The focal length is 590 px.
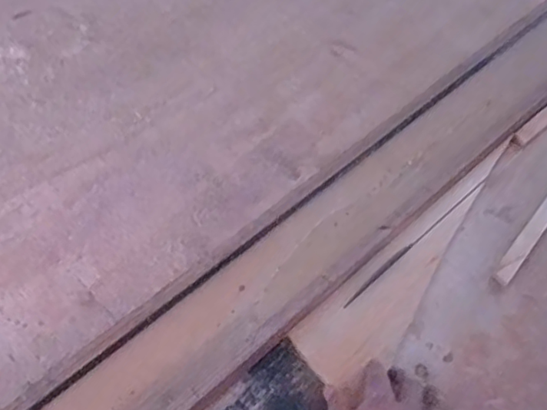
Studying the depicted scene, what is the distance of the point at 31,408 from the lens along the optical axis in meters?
0.564

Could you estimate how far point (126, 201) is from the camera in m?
0.737

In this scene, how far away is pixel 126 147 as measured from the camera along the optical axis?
788 millimetres

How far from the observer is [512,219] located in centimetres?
73.6

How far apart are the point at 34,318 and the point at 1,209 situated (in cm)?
16.0

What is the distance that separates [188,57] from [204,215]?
294 mm

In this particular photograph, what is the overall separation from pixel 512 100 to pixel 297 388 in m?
0.507

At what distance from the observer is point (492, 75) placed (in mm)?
844

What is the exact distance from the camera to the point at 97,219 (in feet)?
2.369

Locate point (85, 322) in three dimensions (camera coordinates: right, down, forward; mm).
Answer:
(-208, 130, 649)

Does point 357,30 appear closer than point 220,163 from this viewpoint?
No

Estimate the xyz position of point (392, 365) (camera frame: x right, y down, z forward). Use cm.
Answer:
(12.5, 16.8, 61.2)

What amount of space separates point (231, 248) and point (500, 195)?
1.168 feet

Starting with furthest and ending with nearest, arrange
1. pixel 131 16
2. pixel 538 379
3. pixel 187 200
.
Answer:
pixel 131 16
pixel 187 200
pixel 538 379

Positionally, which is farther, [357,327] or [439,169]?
[439,169]

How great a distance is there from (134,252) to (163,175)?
11.7 centimetres

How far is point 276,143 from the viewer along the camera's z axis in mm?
798

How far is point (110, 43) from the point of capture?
2.971ft

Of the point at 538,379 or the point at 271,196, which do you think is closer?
the point at 538,379

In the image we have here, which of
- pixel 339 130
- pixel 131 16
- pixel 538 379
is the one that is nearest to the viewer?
pixel 538 379

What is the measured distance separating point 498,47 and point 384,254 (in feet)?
1.316

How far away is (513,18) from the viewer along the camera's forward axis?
0.897m

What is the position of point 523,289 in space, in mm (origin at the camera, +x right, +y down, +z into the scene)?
(294, 100, 689)
